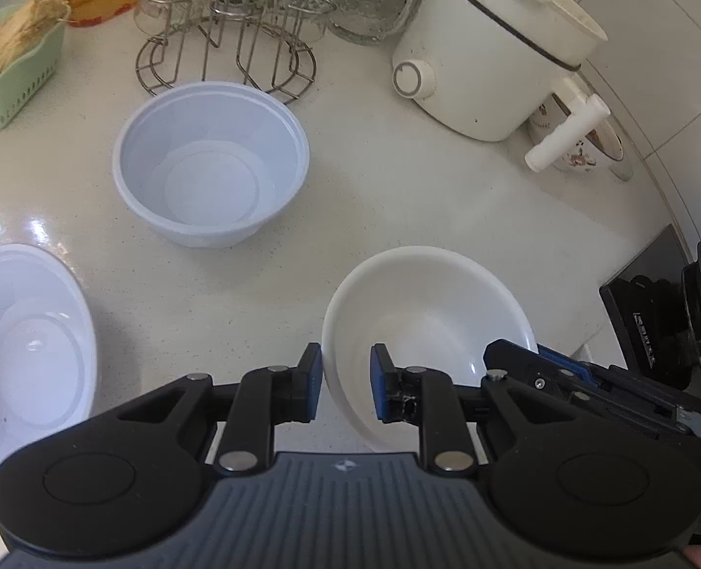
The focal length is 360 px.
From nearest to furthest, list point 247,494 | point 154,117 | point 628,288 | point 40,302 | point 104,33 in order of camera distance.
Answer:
point 247,494, point 40,302, point 154,117, point 104,33, point 628,288

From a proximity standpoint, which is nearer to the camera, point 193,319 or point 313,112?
point 193,319

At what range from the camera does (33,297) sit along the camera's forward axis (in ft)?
0.53

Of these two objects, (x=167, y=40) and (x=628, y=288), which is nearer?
(x=167, y=40)

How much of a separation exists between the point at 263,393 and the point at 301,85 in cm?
29.4

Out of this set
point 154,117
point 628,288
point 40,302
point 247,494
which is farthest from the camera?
point 628,288

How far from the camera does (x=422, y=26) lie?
0.28 m

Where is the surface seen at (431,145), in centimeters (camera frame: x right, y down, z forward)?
(7.7, -13.1, 32.4)

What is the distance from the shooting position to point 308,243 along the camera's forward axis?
9.57 inches

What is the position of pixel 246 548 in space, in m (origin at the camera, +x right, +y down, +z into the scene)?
(-0.014, 0.038, 0.040)

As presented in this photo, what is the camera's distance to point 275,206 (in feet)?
0.62

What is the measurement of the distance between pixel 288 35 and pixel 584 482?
1.299 feet

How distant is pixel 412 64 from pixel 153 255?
0.894 ft

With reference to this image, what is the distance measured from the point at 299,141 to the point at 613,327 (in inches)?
15.01

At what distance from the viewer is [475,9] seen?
22.5 centimetres

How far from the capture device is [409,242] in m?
0.27

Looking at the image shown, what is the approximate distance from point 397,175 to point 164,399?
0.847 ft

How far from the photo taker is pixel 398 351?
8.32 inches

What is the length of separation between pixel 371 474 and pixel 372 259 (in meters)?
0.13

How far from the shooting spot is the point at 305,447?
0.20 m

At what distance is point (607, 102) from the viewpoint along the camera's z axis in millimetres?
645

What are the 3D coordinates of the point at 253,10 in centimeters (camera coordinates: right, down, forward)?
(-9.2, -25.8, 26.5)

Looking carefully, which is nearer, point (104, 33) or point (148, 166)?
point (148, 166)
